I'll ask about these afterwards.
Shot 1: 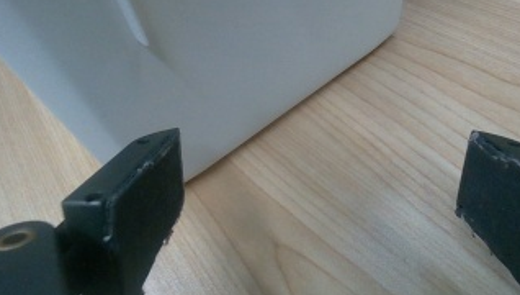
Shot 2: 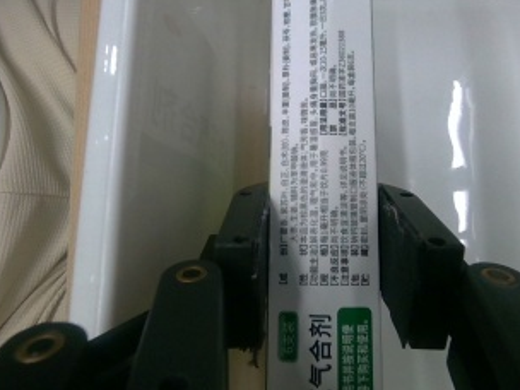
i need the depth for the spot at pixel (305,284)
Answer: 88 mm
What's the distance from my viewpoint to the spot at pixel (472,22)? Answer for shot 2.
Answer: 192 mm
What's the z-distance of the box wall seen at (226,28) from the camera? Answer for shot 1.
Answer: 113 mm
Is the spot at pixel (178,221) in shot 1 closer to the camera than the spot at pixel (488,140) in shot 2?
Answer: Yes
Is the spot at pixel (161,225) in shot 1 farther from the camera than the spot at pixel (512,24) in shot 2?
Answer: No
